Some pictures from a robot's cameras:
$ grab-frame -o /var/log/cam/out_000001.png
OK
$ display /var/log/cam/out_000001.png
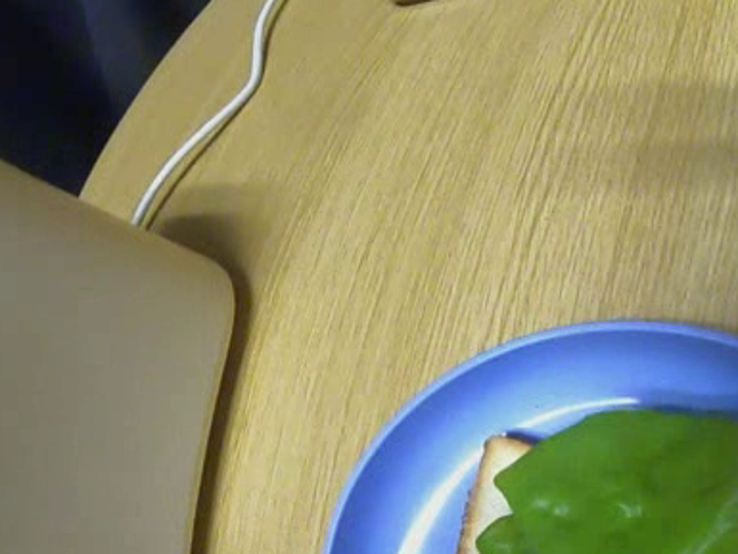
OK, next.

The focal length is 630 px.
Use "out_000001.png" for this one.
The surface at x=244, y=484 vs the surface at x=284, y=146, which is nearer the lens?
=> the surface at x=244, y=484
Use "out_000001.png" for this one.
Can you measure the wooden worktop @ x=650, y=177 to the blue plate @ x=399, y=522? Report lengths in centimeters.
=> about 18.0 centimeters
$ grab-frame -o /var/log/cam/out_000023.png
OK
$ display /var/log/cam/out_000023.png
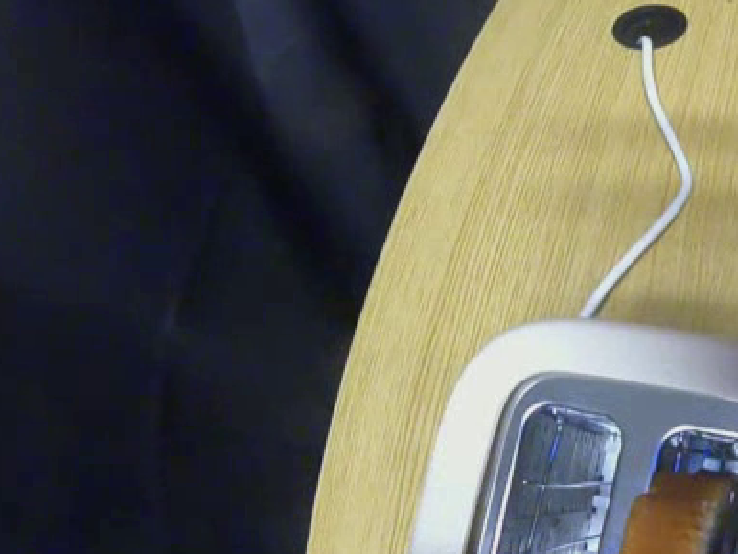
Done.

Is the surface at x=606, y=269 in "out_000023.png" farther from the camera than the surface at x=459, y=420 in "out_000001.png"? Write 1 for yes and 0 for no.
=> 1
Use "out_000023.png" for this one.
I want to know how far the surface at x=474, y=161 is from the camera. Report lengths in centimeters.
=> about 45.6 centimeters
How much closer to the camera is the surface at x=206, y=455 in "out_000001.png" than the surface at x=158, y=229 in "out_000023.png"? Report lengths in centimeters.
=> 34.0 centimeters
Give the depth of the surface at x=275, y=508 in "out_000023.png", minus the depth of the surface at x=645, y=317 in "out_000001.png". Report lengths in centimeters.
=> 49.5 centimeters
